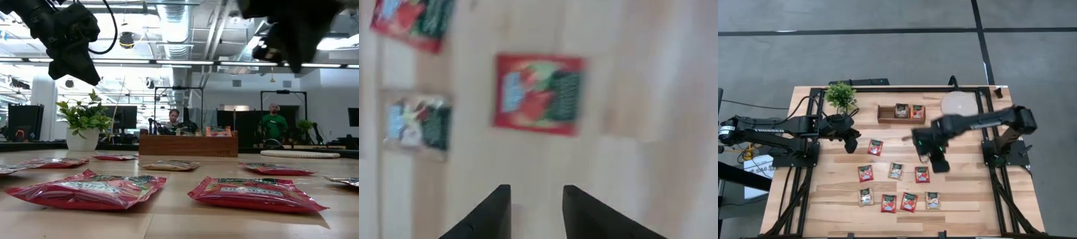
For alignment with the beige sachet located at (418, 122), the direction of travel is left.
